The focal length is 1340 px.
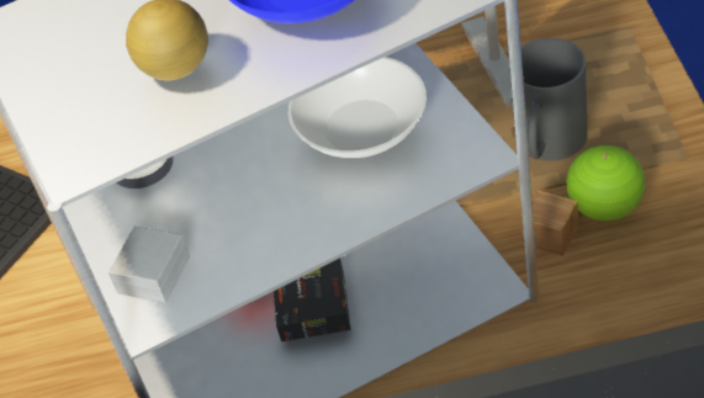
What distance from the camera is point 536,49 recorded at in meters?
1.51

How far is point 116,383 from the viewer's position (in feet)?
4.66

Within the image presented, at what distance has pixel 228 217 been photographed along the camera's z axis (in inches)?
49.78

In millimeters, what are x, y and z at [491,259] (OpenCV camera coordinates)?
(150, 65, 1447)

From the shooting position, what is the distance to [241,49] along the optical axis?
3.635 feet

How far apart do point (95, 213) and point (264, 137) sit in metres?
0.18

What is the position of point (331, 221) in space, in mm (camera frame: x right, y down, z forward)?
(-19, 21, 1242)

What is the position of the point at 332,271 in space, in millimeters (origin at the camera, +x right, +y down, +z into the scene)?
(-21, 78, 1431)

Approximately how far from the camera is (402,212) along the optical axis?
1.24 m

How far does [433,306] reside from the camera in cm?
141.7

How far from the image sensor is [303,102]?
4.327 ft

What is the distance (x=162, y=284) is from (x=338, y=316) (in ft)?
0.84

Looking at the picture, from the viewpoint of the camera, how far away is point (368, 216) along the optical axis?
1240 mm

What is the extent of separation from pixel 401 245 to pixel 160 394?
308mm

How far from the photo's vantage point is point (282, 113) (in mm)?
1348
